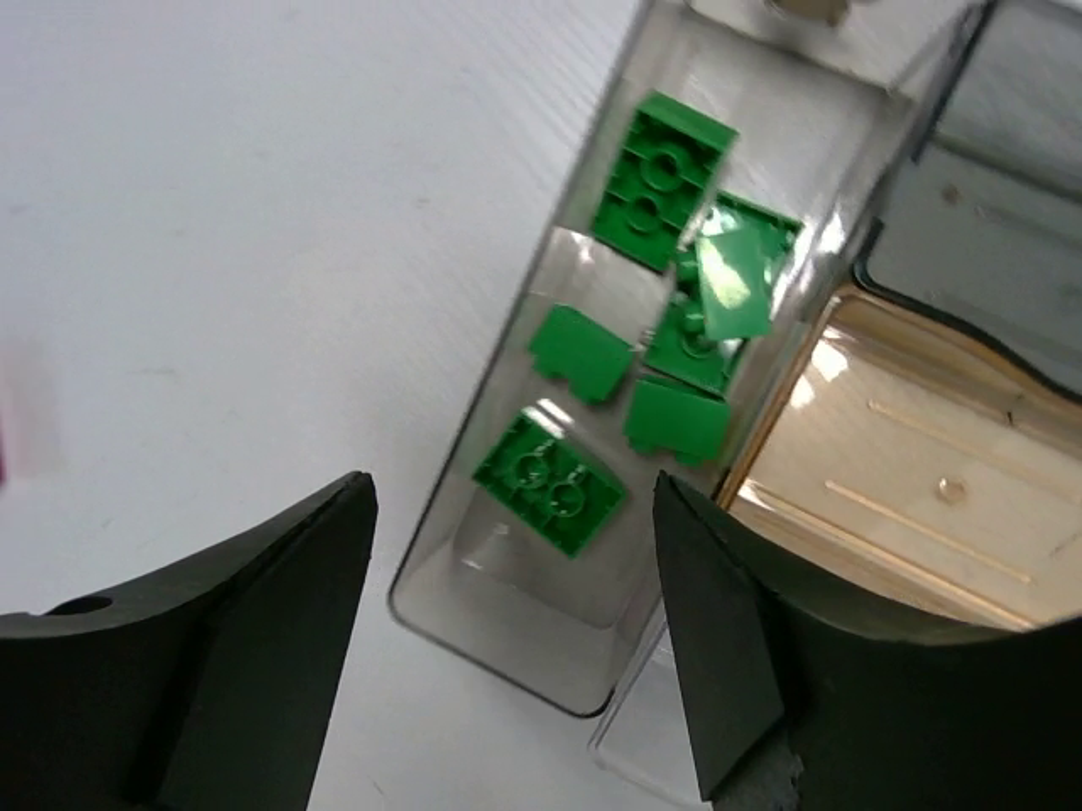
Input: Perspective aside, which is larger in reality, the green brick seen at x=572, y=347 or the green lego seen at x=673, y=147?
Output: the green lego
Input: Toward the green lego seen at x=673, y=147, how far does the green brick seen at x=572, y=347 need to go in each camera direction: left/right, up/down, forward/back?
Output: right 3.2 cm, up 6.3 cm and back 0.7 cm
